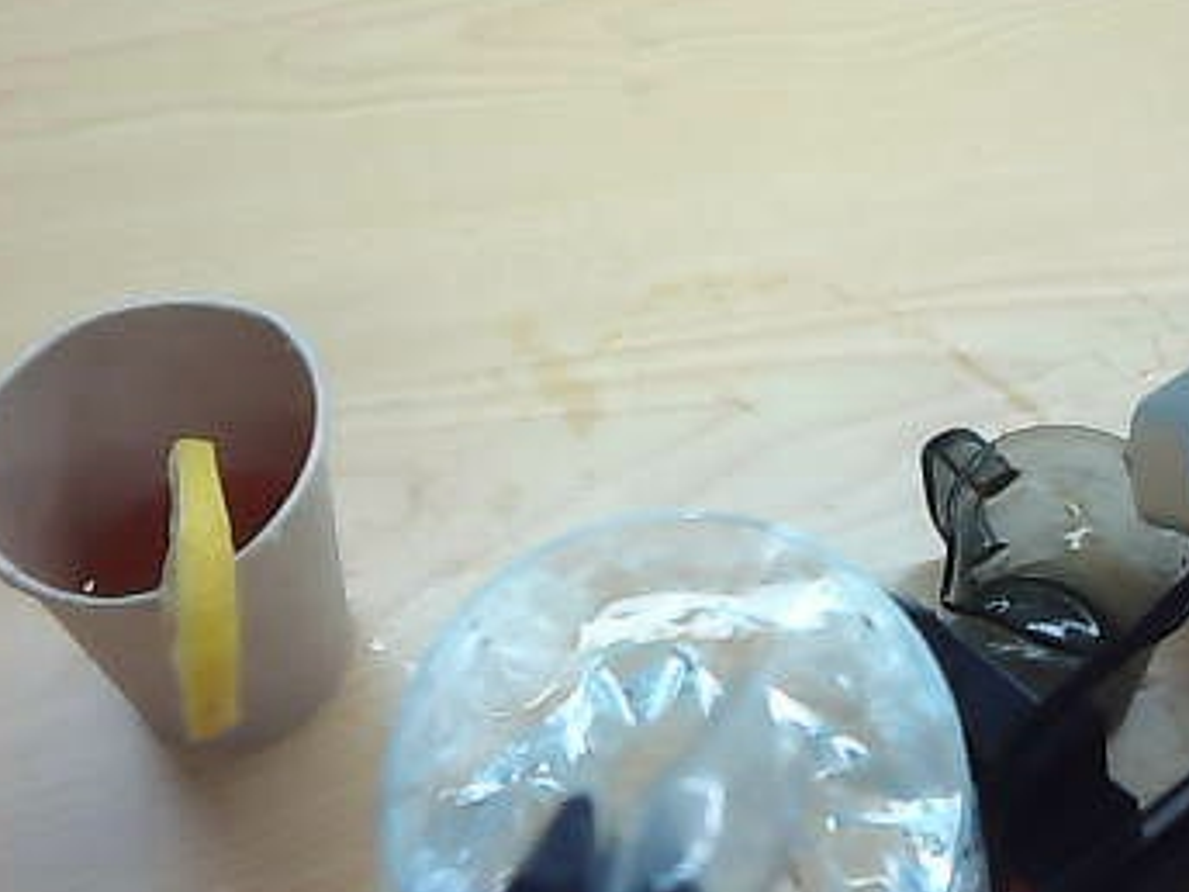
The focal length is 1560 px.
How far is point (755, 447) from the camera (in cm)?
44.0
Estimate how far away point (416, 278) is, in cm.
47.7
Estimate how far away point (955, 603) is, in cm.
38.6
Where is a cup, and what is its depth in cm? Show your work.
Pixel: (60, 478)
Edge pixels: (124, 308), (177, 741)
Size in pixels = √((177 − 124)² + (741 − 308)²) = 436 px
Actual size ≈ 10.4 cm
Distance = focal length × actual size / size in pixels = 1560 × 10.4 / 436 = 37.2 cm
